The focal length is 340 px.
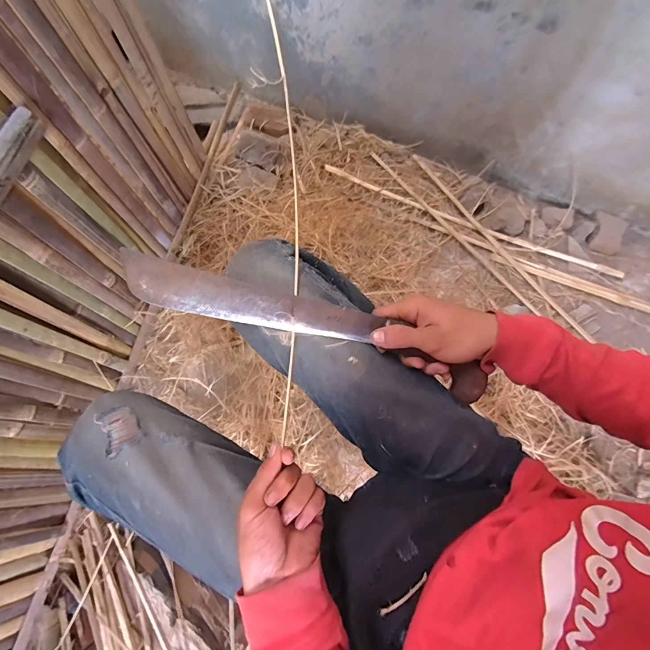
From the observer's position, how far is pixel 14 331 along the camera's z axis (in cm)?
55.0

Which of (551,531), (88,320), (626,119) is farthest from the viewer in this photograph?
(626,119)

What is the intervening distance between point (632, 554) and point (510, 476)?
0.142 metres

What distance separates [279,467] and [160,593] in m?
0.550

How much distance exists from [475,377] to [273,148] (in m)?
0.976

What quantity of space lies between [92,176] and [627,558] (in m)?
0.931

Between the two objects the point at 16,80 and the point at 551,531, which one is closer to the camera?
the point at 551,531

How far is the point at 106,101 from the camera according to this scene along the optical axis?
67.0 centimetres

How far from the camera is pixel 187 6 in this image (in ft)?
3.621

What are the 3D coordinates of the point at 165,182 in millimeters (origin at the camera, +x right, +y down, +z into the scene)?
(-414, -370, 890)

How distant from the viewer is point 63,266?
2.037 feet

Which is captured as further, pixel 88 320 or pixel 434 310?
pixel 88 320

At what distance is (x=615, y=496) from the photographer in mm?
721

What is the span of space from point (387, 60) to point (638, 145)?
655mm

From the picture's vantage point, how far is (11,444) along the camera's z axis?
590 millimetres

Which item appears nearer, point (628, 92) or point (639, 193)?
point (628, 92)

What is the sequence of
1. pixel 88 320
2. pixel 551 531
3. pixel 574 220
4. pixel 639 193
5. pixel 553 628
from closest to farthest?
pixel 553 628 < pixel 551 531 < pixel 88 320 < pixel 639 193 < pixel 574 220

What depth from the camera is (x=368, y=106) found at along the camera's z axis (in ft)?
3.572

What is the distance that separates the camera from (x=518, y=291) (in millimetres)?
925

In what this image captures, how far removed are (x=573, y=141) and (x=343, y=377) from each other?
95.2 centimetres

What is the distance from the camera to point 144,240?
33.06 inches

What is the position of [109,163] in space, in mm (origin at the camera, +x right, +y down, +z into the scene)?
(-440, -329, 698)

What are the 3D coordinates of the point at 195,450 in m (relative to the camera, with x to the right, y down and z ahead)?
(-0.153, 0.147, 0.403)
